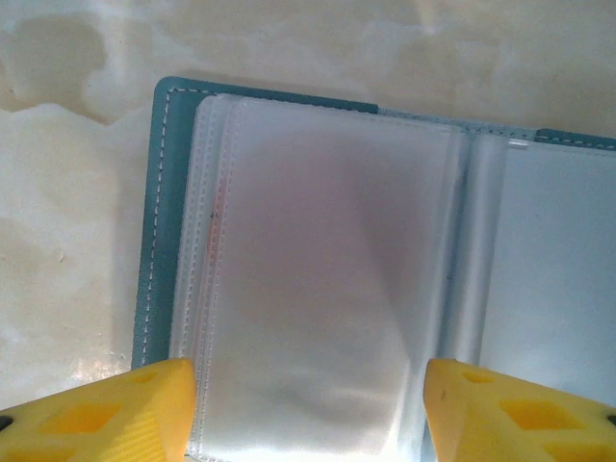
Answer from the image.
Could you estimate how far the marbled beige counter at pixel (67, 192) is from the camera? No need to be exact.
11 centimeters from the camera.
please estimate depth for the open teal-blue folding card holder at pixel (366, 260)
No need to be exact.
Depth: 9 centimeters.
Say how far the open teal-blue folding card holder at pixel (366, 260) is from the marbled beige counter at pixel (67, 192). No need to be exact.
About 8 centimeters, straight-line.
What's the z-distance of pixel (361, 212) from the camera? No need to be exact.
About 9 centimeters from the camera.
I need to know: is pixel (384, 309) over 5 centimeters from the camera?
yes
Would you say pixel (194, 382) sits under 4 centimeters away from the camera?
no
